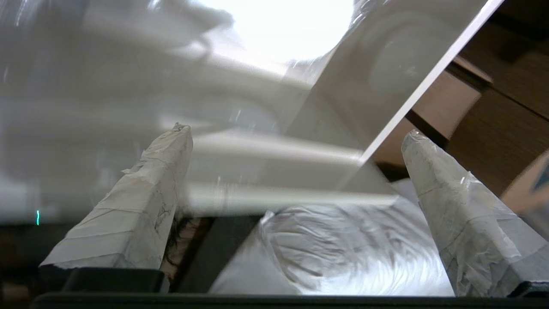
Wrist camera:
How far does the camera sit from the spot at pixel (266, 127)? Round it.

Around 31 centimetres.

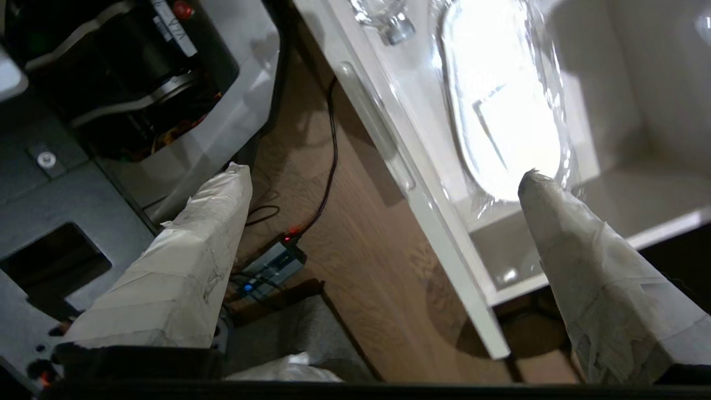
How far does the camera sit from the spot at pixel (427, 20)? Round it.

Around 44 centimetres.

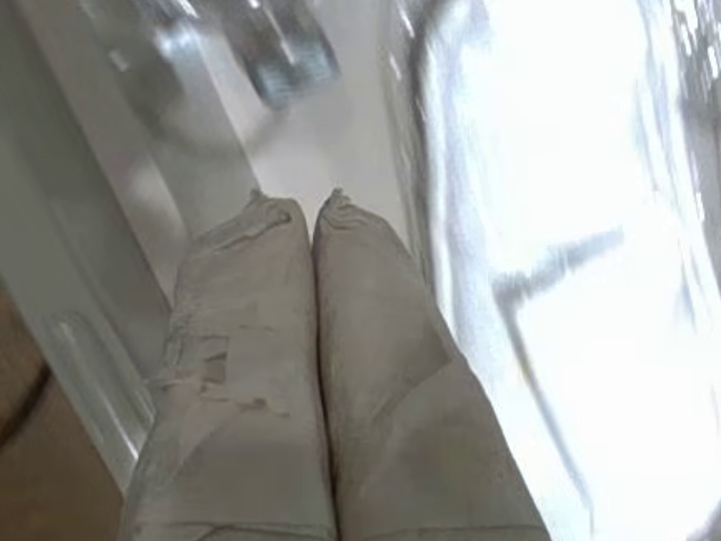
How far does the camera sit from the bag at (595, 248)? Round it.

Around 46 centimetres.

